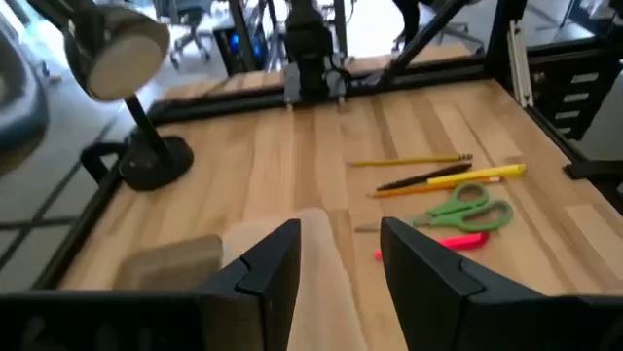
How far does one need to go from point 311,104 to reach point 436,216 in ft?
1.21

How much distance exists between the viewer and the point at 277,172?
0.52 m

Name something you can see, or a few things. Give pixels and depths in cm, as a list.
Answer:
- scissors (464, 209): 40.5 cm

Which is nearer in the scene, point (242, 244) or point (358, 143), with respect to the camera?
point (242, 244)

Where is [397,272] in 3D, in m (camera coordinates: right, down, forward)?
(0.024, 0.026, 0.088)

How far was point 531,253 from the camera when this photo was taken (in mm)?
355

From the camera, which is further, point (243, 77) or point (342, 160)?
point (243, 77)

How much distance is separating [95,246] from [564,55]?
0.92m

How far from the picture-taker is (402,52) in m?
0.62

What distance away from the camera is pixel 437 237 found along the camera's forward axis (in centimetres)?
38.8

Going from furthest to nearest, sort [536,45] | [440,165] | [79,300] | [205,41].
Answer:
[205,41] > [536,45] > [440,165] > [79,300]

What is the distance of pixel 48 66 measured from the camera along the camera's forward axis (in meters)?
3.60

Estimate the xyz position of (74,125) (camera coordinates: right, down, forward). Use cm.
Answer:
(-199.5, -44.6, 259.9)

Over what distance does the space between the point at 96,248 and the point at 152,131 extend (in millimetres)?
216

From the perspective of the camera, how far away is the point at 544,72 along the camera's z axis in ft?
2.10

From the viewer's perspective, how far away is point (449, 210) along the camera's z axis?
405 mm

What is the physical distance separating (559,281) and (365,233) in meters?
0.21

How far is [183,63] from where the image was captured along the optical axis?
10.709 feet
